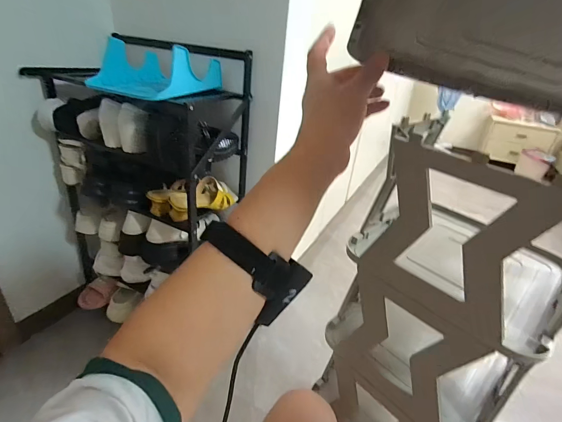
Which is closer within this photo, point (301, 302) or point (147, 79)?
point (147, 79)

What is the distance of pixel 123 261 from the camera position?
1018mm

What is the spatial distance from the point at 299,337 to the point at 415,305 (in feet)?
2.590

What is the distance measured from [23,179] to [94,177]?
0.234 m

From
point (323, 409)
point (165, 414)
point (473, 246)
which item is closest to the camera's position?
point (165, 414)

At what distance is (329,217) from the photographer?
5.063 feet

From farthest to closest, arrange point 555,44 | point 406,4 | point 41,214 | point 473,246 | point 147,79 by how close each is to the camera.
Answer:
point 41,214 → point 147,79 → point 473,246 → point 406,4 → point 555,44

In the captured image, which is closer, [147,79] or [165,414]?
[165,414]

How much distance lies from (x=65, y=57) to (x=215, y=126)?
25.62 inches

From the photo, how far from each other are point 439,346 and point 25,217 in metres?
1.102

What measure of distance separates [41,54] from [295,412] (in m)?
1.157

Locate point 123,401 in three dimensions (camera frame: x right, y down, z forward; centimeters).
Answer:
(-9.5, 11.5, 19.5)

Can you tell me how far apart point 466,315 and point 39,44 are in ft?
4.066

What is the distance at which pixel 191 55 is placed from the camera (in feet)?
2.367

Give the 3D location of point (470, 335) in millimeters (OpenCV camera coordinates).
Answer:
(195, 128, 333)

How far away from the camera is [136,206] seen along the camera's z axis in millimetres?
883

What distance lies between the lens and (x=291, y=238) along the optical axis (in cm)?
28.6

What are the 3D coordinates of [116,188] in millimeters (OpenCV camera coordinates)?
(-445, -60, 869)

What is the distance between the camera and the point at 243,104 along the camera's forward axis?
0.831 metres

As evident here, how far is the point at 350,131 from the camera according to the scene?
28.6 cm

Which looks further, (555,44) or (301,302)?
(301,302)

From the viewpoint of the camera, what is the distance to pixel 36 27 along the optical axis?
926 millimetres

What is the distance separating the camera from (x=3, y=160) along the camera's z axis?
33.97 inches
